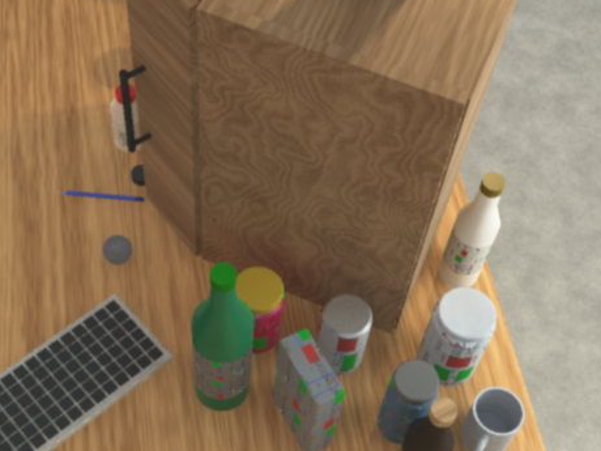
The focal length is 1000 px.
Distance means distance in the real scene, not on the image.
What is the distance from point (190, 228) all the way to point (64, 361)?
252mm

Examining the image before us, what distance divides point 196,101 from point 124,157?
0.41m

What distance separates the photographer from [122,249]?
143.6 cm

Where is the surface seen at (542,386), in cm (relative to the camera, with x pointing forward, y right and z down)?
(224.4, 54.4, 36.1)

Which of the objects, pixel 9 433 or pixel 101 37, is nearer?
pixel 9 433

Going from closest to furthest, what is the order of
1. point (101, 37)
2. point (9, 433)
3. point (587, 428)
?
point (9, 433) → point (101, 37) → point (587, 428)

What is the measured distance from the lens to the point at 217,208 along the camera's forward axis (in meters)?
1.35

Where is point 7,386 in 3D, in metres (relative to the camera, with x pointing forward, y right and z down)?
(1.333, -0.389, 0.213)

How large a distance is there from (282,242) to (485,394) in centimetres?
33.5

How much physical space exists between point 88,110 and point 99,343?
16.75 inches

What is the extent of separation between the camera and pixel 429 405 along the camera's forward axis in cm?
124.5

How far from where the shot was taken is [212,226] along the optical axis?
4.585ft

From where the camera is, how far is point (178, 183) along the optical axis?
54.13 inches

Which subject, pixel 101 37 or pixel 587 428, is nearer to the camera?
pixel 101 37

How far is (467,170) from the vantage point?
2563mm

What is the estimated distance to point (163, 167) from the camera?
139.1 centimetres

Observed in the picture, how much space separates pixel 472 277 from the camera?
1.46 metres

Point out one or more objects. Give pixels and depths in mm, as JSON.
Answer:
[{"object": "jar", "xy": [457, 335], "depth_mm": 1276}, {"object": "box", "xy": [307, 392], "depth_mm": 1196}, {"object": "bottle", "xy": [472, 234], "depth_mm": 1367}]
